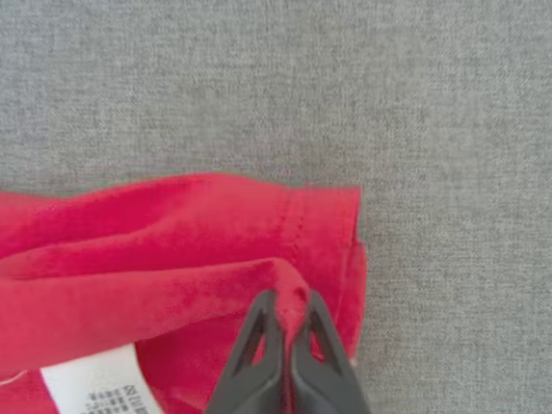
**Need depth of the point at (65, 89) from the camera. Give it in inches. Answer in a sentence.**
The point at (65, 89) lies at roughly 6.0 inches from the camera.

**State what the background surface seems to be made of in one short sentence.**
It seems to be made of woven fabric.

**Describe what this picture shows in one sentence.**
A dark gripper pinches a fold of bright pinkish-red fabric with a white label, lying on a grey textured surface.

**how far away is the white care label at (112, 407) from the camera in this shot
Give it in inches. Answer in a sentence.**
The distance from the camera to the white care label at (112, 407) is 4.5 inches.

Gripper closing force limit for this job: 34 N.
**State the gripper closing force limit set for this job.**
34 N

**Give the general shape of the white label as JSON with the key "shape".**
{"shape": "rectangular"}

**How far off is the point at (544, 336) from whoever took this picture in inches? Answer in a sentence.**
From where the picture was taken, the point at (544, 336) is about 5.4 inches away.

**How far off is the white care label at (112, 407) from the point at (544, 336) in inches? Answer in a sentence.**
Measured point to point, the point at (544, 336) and the white care label at (112, 407) are 5.0 inches apart.

